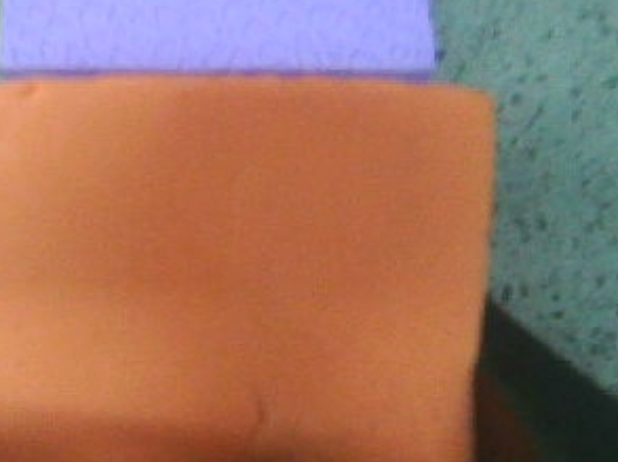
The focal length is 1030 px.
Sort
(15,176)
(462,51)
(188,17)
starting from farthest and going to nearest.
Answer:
(462,51) → (188,17) → (15,176)

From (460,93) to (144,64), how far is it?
0.185 feet

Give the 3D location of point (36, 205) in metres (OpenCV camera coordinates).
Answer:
(-0.024, -0.002, 0.089)

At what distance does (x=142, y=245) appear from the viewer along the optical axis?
9.0 centimetres

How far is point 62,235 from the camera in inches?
3.51

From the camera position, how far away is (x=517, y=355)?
0.100 m

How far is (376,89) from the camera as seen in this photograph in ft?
0.306

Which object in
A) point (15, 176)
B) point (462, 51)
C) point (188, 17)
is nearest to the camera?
point (15, 176)

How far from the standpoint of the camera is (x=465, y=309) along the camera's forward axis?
0.097 meters

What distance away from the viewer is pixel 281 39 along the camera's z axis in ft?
0.460

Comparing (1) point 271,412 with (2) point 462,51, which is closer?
(1) point 271,412

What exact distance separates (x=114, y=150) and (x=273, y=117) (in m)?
0.014

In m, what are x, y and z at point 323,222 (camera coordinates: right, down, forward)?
(0.001, -0.001, 0.093)

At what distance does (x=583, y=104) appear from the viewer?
20.9 centimetres

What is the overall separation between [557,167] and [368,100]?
0.119 meters

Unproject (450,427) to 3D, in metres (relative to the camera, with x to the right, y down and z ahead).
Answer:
(0.012, 0.017, 0.097)

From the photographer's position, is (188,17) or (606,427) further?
(188,17)

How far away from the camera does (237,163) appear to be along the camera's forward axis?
91 mm

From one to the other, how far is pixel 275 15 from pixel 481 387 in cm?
6.5

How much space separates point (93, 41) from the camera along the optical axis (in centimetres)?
13.8

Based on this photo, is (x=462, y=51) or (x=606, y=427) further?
(x=462, y=51)

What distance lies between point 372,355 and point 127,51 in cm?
6.3
